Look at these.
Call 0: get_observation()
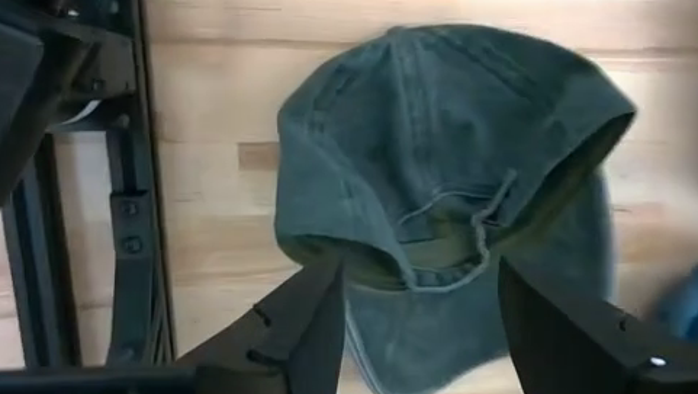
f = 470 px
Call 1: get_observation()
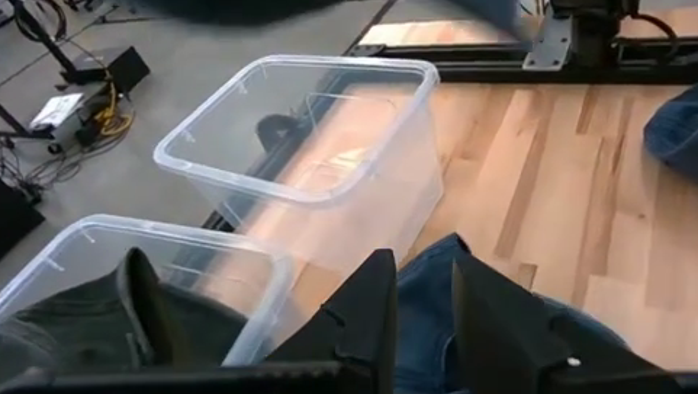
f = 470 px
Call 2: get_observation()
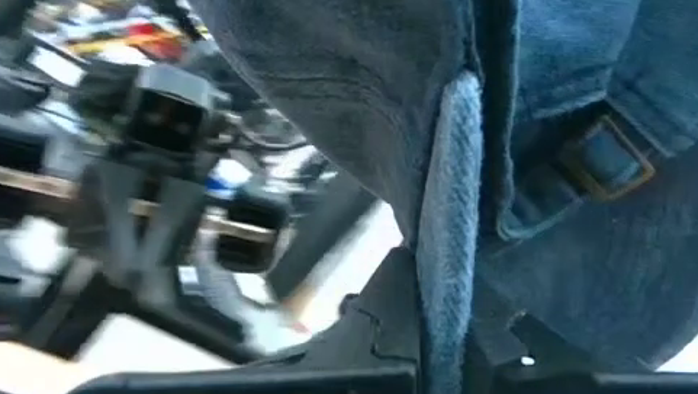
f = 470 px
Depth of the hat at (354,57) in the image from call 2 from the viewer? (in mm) 96 millimetres
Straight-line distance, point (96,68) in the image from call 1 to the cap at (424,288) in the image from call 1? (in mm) 3721 millimetres
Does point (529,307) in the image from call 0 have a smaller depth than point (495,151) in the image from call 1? yep
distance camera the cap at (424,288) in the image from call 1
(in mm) 364 millimetres
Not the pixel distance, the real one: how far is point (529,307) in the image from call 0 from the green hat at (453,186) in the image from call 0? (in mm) 192 millimetres
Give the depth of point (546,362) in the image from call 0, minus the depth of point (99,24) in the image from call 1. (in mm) -4815 millimetres
